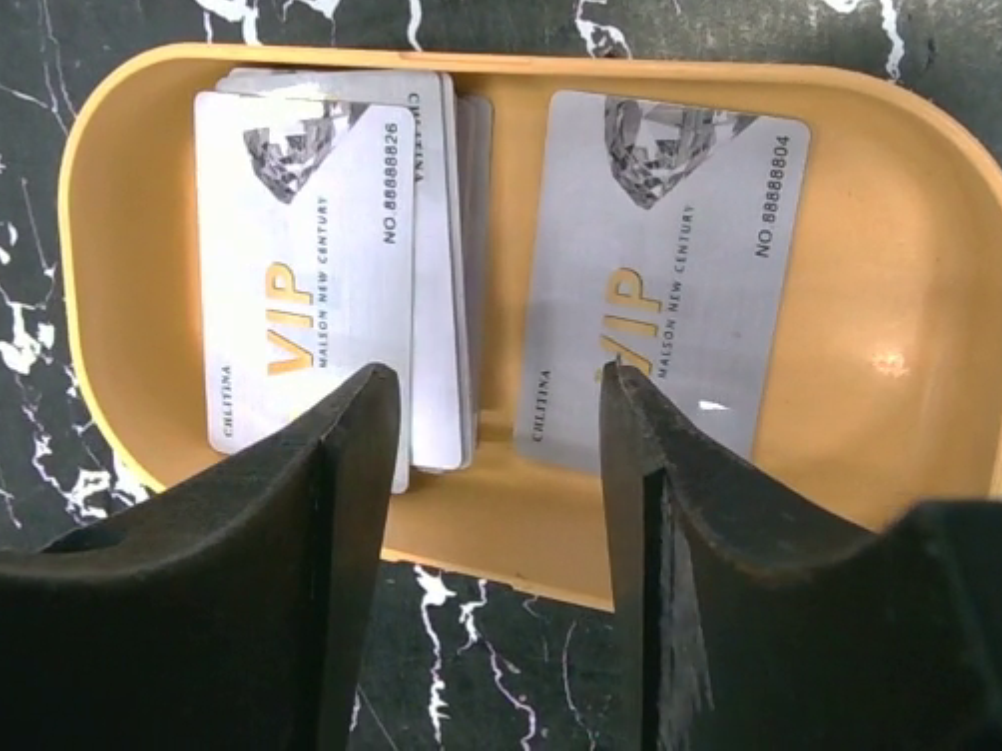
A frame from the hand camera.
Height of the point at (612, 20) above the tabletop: 0 centimeters
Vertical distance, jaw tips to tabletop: 5 centimeters
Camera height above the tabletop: 19 centimeters
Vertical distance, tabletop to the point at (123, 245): 3 centimeters
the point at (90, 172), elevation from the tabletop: 4 centimeters
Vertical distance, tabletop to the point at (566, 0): 0 centimeters
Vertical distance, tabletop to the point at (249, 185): 3 centimeters
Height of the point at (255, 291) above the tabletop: 3 centimeters
